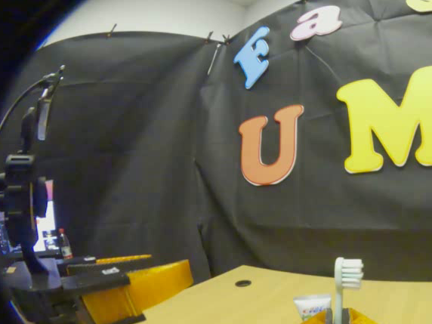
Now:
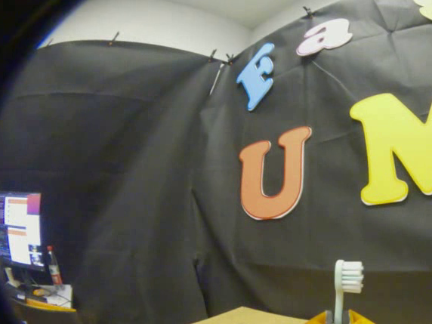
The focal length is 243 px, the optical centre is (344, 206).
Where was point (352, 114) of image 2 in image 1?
[338, 96]
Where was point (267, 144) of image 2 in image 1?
[264, 119]
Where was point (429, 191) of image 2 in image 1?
[400, 163]
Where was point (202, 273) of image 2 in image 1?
[206, 237]
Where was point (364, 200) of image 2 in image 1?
[347, 169]
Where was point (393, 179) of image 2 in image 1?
[371, 152]
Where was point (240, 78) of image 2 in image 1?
[237, 58]
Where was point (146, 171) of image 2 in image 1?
[153, 148]
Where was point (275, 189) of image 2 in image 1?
[271, 159]
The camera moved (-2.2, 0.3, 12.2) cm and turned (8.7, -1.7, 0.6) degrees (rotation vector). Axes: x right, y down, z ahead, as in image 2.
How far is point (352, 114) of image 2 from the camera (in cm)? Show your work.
In image 1: (338, 96)
Lens distortion: too large to triangulate
Estimated depth ~ 64.5 cm
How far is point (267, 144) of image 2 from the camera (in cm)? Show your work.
In image 1: (264, 119)
Lens distortion: too large to triangulate
Estimated depth ~ 79.8 cm
